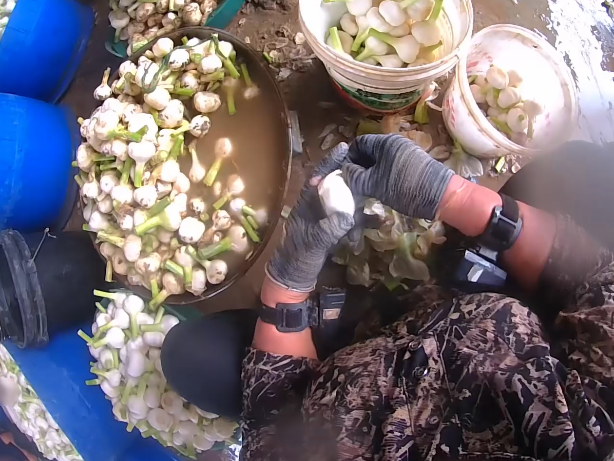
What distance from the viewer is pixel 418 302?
361mm

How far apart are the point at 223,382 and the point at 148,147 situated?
0.419 meters

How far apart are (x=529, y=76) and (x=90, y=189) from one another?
0.991 meters

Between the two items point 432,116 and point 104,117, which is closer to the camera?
point 104,117

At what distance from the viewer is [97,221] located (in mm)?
583

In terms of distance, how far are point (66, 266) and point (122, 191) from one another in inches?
18.12

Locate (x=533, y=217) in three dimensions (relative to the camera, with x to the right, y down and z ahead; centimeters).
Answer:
(22.2, -0.9, 23.2)

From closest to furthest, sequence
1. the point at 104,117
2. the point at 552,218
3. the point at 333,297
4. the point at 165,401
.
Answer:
the point at 552,218
the point at 333,297
the point at 104,117
the point at 165,401

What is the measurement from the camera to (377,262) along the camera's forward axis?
677mm

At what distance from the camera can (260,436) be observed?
0.924ft

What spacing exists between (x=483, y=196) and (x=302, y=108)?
570 mm

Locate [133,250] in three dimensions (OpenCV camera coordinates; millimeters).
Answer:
(-370, 47, 560)

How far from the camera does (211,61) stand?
0.506 meters

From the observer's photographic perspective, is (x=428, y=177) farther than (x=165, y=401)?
No

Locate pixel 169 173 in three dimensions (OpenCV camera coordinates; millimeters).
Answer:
(-284, -113, 563)

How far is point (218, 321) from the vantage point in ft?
1.338

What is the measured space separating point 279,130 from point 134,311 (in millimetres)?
541

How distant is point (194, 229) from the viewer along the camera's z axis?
586mm

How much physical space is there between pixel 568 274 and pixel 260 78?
587 millimetres

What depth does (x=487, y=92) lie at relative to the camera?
1.834 feet

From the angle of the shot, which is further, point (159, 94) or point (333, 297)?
point (159, 94)

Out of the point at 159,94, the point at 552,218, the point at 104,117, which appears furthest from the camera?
the point at 159,94

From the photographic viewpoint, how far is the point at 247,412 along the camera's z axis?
32.5cm
